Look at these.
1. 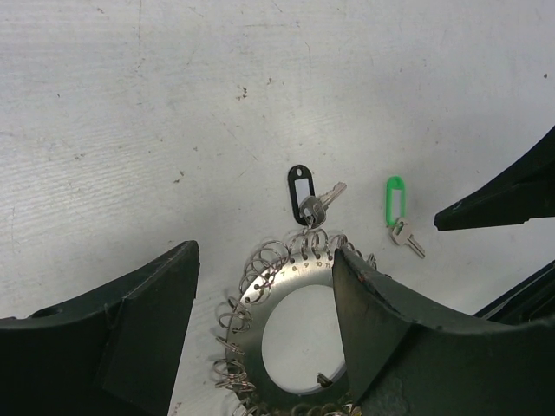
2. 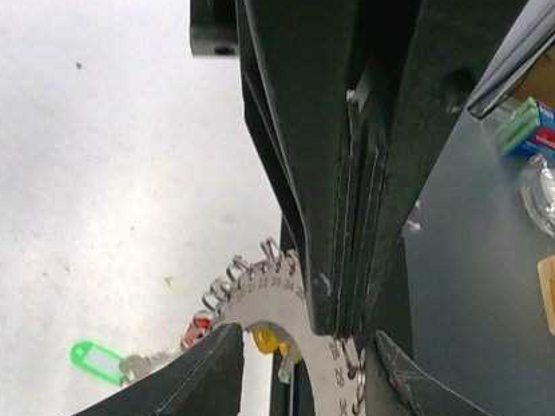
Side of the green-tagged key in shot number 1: right.
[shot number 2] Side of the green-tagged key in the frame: left.
